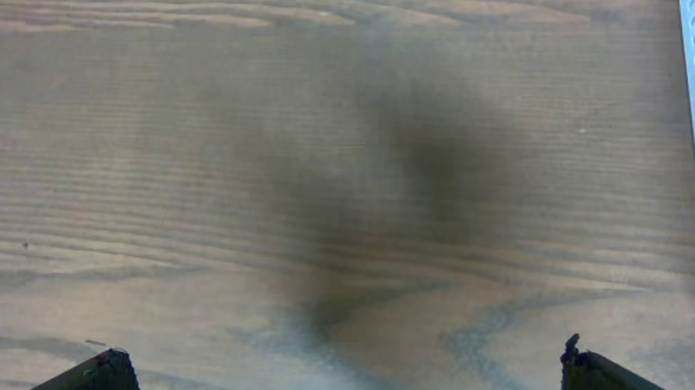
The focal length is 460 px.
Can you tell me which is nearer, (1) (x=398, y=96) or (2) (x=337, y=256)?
(2) (x=337, y=256)

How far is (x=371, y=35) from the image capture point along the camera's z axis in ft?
1.08

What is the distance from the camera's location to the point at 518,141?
0.29 meters

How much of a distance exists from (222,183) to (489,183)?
0.17 m

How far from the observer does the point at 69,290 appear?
11.21 inches

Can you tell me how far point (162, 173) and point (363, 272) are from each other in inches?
5.91

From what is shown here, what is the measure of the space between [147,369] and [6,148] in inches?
7.76

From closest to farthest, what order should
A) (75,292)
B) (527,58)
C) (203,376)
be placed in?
(203,376) < (75,292) < (527,58)

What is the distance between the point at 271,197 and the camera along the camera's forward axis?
0.961 ft

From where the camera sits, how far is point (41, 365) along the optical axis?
27.0cm

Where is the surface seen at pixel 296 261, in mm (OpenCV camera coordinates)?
(-31, 40, 277)

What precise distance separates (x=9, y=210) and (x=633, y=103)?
0.42 meters

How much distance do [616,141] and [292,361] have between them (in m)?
0.24

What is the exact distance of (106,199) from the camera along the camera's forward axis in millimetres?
304

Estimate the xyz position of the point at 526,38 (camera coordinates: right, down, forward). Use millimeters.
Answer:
(121, -106, 315)

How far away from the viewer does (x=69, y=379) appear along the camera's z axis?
7.6 cm

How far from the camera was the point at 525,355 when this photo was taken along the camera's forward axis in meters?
0.25

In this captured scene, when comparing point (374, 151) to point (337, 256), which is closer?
point (337, 256)

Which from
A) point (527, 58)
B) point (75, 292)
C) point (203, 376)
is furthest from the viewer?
point (527, 58)

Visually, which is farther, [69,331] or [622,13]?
[622,13]

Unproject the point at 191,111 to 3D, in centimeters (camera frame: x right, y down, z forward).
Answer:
(-10.9, -5.8, 32.1)

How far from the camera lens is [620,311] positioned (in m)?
0.25

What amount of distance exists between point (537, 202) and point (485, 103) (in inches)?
2.87
